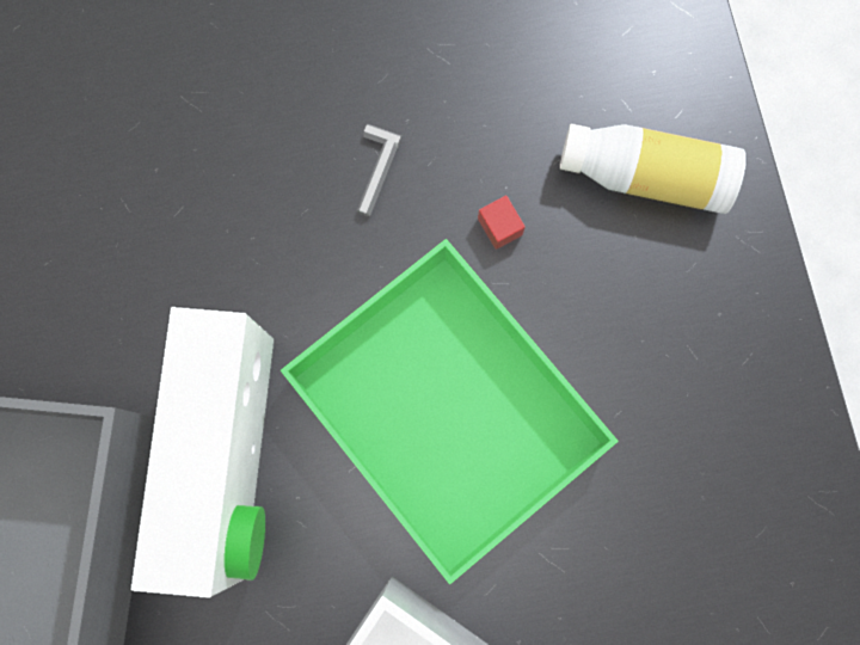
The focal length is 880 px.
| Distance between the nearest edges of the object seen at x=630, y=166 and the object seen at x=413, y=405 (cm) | 9.3 |
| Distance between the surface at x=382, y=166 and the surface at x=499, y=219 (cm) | 8.9 |
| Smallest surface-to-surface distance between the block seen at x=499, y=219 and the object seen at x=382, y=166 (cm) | 6.9 |
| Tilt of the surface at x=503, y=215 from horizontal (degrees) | 0 |
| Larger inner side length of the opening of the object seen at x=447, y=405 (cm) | 15.9 |
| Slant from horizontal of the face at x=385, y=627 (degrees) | 0 |
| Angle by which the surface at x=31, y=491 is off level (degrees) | 0 |
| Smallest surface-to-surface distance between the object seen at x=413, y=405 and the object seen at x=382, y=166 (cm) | 5.3 |
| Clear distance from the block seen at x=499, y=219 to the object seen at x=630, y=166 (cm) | 4.1 |
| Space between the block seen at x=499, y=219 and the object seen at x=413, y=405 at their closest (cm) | 2.8 |
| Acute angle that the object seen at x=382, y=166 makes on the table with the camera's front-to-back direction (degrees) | 22 |
